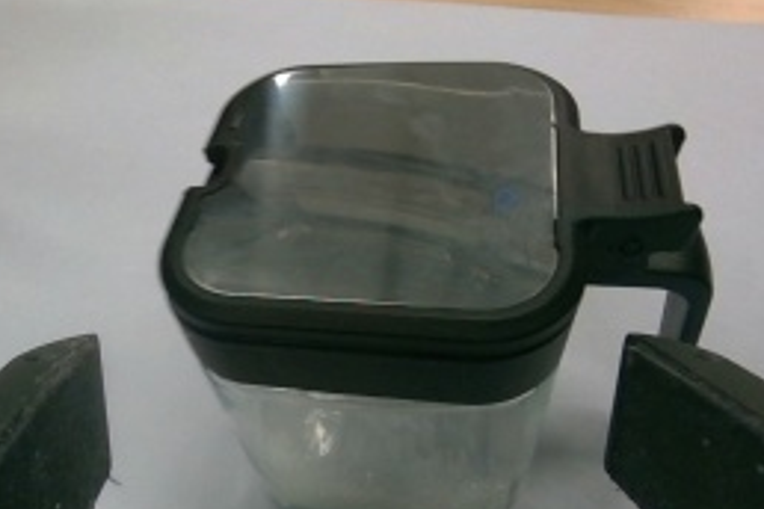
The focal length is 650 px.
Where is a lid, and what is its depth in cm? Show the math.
Pixel: (401, 226)
Opposite edges: (173, 232), (697, 232)
Apparent span = 697 - 173 = 524 px
Real span ≈ 9.2 cm
Distance = focal length × real span / apparent span = 650 × 9.2 / 524 = 11.4 cm
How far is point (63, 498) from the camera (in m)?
0.08
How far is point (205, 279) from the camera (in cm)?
11.2
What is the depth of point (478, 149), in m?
0.12
